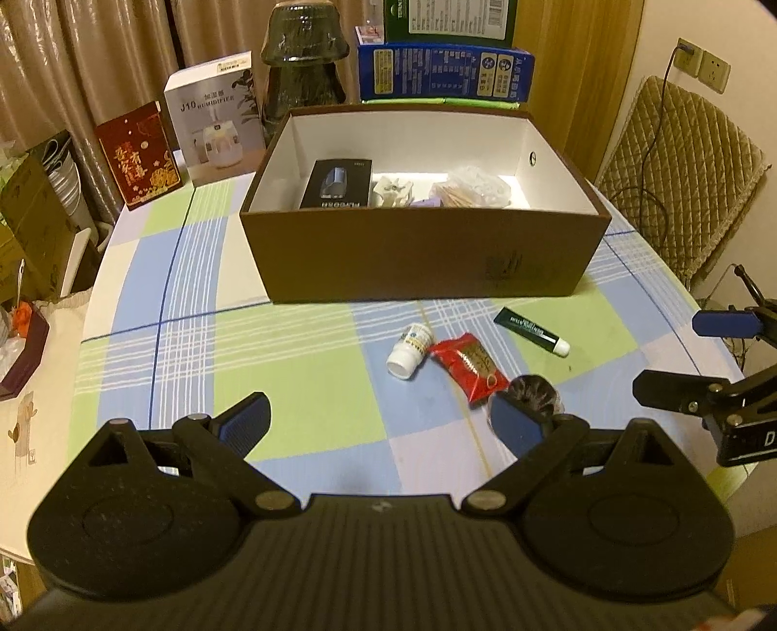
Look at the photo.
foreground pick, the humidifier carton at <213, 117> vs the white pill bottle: The white pill bottle
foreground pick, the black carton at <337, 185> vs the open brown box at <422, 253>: The open brown box
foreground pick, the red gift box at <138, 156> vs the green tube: The green tube
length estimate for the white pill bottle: 5.4 cm
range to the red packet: 29.9 cm
